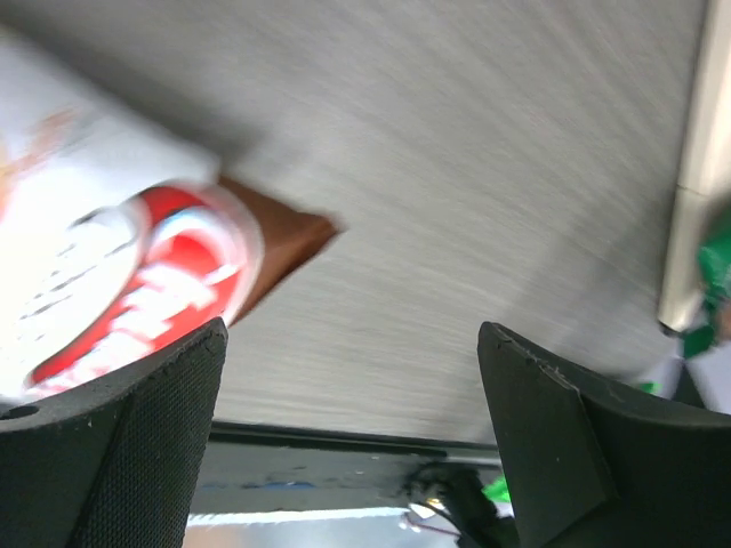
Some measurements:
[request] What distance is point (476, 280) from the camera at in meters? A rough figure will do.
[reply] 0.39
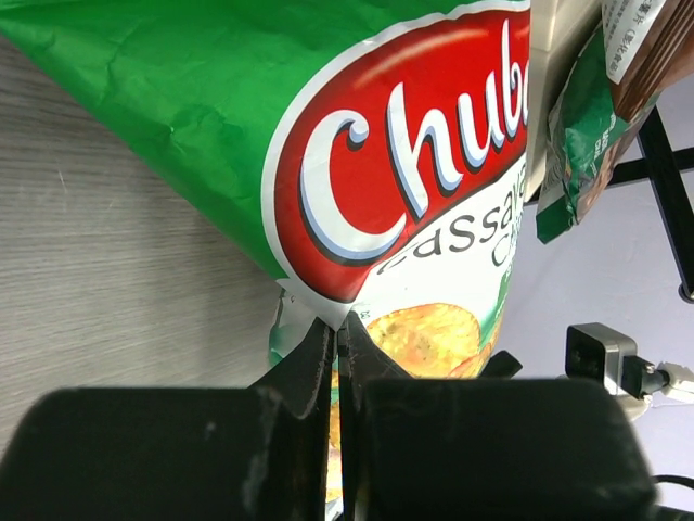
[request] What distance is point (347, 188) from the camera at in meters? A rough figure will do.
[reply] 0.11
